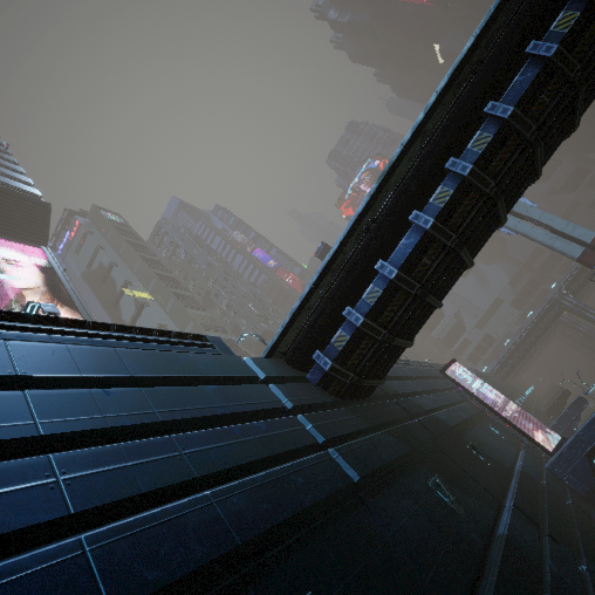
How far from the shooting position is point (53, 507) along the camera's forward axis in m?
3.22

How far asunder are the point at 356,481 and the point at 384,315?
3.78 m

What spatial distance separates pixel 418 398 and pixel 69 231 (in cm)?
7706

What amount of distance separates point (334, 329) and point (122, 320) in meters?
55.6

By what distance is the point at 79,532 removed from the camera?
11.0 ft

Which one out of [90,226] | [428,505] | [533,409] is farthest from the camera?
[90,226]

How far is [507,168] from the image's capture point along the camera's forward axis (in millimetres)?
8463

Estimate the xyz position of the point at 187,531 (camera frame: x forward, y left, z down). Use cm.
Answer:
(380, 114, 242)

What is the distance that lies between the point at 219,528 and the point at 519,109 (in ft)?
32.2

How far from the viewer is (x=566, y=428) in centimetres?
2637

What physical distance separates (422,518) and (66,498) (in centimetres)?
646

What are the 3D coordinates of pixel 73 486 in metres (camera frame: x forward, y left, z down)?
(3.50, 2.15, 1.82)

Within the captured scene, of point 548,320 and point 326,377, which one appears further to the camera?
point 548,320

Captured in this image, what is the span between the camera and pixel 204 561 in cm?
362

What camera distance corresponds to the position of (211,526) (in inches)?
158

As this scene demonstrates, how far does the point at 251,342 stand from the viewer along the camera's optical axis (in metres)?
69.1

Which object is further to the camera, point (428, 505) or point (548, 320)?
point (548, 320)

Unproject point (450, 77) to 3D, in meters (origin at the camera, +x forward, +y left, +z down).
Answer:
(8.33, -3.30, -4.75)

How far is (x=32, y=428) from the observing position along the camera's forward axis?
3782mm

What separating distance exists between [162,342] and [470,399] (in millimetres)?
20023

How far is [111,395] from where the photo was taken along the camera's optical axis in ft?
16.1

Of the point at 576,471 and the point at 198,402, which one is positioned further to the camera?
the point at 576,471

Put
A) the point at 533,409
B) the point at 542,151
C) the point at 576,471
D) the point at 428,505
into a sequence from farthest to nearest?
the point at 533,409
the point at 576,471
the point at 542,151
the point at 428,505
